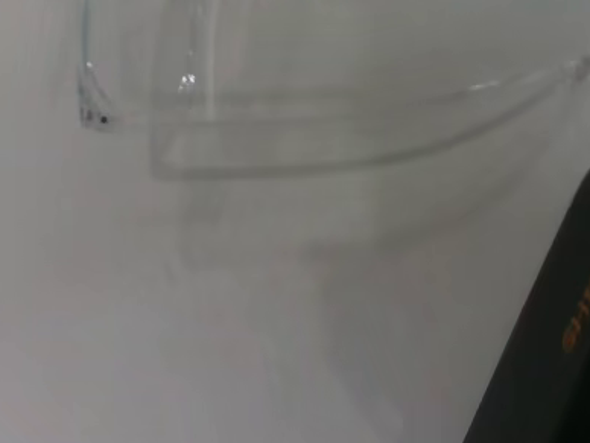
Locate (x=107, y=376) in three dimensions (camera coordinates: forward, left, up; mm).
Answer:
(338, 67, -55)

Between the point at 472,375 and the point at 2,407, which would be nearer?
the point at 472,375

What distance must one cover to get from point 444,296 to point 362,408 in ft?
0.147

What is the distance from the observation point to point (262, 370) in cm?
30.7

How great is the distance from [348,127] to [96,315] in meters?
0.119

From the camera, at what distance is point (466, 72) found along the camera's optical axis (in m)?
0.273

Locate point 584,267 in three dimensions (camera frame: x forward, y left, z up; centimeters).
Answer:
(20.3, -6.4, -1.0)

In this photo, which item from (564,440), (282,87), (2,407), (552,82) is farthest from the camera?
(2,407)

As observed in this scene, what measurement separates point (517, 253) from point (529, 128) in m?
0.036

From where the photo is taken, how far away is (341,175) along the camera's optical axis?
293 mm

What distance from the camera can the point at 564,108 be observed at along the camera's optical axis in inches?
10.18

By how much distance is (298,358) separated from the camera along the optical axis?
30.0cm

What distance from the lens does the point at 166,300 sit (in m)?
0.326

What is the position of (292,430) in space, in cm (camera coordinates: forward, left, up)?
(30.1, 0.1, -6.7)

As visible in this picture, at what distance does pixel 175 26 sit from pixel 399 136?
94mm

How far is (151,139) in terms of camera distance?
0.329 meters

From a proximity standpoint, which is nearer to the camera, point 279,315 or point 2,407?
point 279,315

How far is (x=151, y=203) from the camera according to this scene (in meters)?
0.329

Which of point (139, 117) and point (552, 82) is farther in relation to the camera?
point (139, 117)

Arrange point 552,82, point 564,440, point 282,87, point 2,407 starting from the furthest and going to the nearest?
point 2,407, point 282,87, point 552,82, point 564,440

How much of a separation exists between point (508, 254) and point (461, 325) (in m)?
0.025

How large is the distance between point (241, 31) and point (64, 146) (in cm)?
8.5

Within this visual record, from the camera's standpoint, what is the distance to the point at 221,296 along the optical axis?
31.5cm
